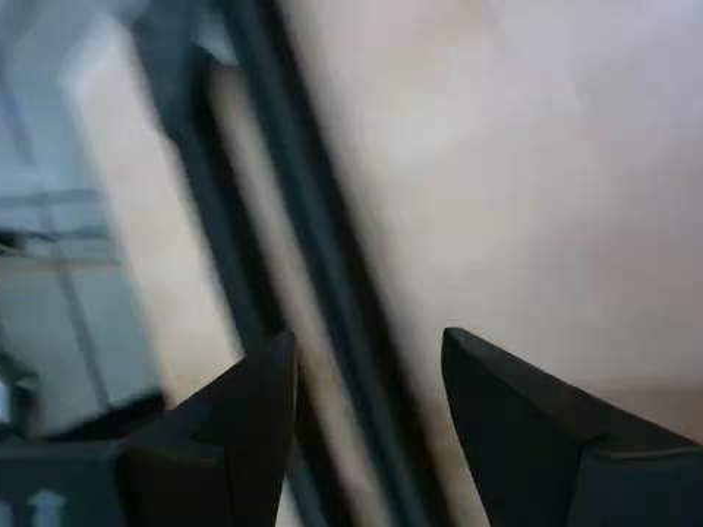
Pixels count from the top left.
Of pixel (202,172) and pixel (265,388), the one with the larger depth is pixel (202,172).
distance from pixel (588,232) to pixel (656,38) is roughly 5.6 cm
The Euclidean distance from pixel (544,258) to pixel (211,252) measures 14.9 cm.
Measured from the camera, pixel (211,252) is 23.0 cm away.
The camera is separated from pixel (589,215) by 15.3 cm.
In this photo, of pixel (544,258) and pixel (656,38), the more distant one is pixel (544,258).
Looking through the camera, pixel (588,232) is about 15.4 cm away.
